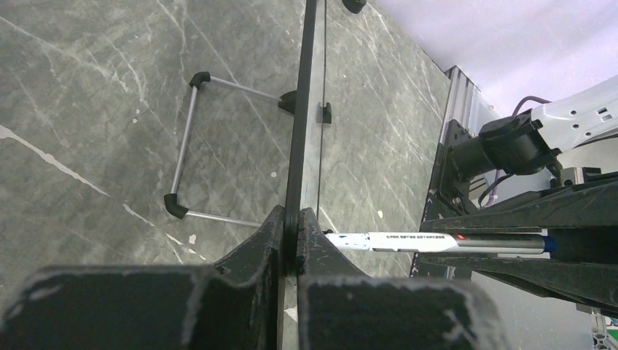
Check which is nearer my gripper tips — the marker at [415, 242] or the blue cap at [550, 243].

The marker

